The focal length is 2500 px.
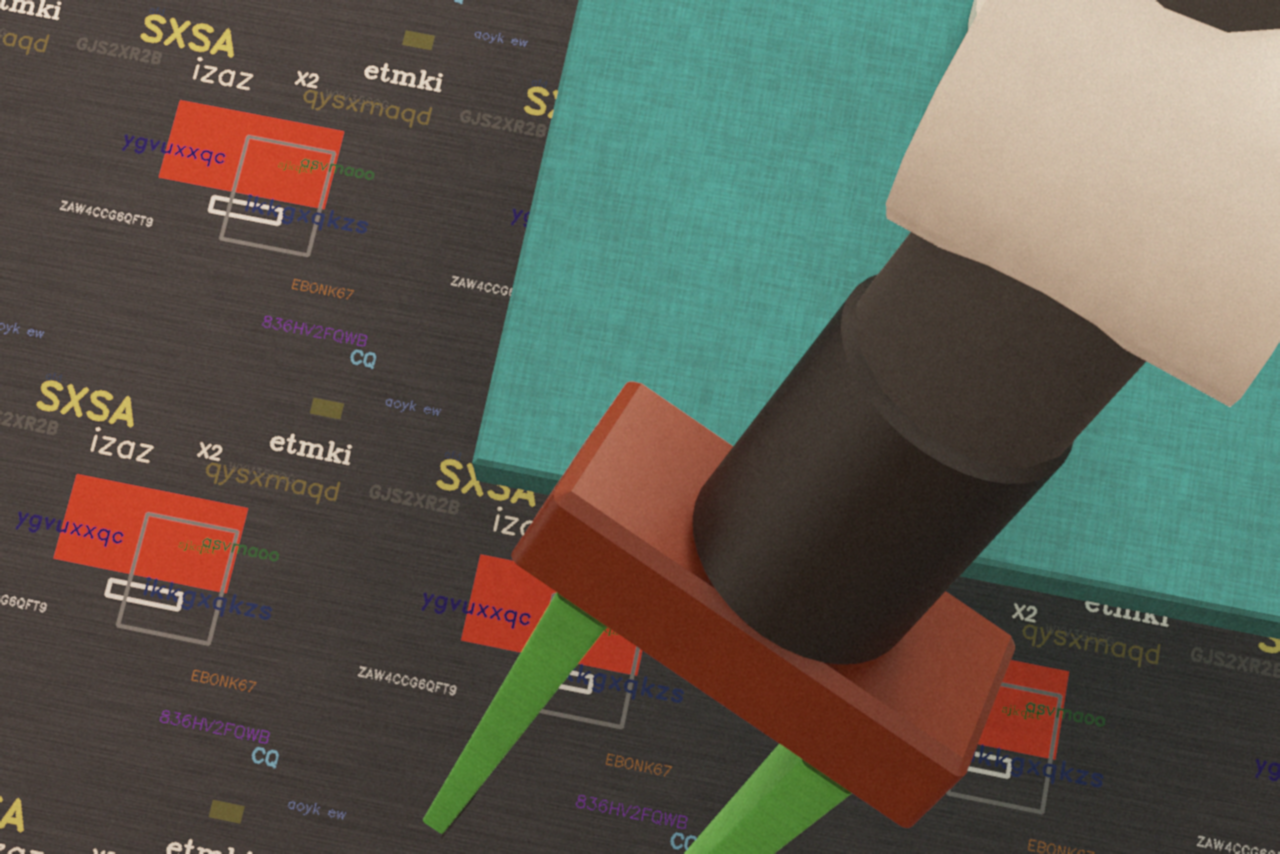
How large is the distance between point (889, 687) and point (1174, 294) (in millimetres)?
151

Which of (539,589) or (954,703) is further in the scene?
(539,589)

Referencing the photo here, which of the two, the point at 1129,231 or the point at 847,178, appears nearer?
the point at 1129,231

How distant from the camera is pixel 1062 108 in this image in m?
0.474

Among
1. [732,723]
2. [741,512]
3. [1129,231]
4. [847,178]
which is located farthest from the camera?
[732,723]

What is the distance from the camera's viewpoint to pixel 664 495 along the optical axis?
0.600m

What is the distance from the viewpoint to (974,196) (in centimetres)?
48.7

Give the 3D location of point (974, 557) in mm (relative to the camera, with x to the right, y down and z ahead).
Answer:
(76, 30, 570)

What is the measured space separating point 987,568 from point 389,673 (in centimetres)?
94.1

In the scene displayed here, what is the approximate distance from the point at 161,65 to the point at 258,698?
51.2cm

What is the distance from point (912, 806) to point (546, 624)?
10.1cm

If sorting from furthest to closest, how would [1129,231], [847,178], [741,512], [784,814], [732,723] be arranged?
[732,723]
[847,178]
[784,814]
[741,512]
[1129,231]

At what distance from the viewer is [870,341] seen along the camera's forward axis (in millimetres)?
537

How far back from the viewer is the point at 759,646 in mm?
589

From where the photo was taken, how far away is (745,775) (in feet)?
5.924

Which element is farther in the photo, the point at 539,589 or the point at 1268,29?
the point at 539,589

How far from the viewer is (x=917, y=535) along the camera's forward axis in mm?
550

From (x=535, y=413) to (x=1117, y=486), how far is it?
22.4cm

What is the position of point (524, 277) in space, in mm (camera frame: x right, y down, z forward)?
(-45, -58, 973)

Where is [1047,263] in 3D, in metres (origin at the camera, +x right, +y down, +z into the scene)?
(0.080, -0.032, 0.491)

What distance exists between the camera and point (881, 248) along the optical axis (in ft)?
3.204

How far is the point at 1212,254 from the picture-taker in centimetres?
47.2

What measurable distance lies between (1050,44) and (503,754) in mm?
275
